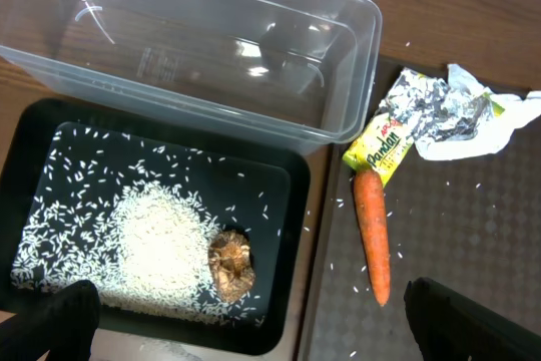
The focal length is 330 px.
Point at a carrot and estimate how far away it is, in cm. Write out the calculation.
Location: (368, 185)
Opposite edges: (365, 171), (382, 306)
Span in pixels = √((382 − 365)² + (306 − 171)²) = 136 px
Physical span ≈ 13.5 cm
Distance = focal length × physical span / span in pixels = 330 × 13.5 / 136 = 32.8 cm
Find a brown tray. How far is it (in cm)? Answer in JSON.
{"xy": [479, 237], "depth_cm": 35.2}
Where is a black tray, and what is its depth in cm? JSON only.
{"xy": [275, 168], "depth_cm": 34.2}
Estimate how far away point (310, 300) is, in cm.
32.4
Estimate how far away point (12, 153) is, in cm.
28.4
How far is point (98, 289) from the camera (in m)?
0.309
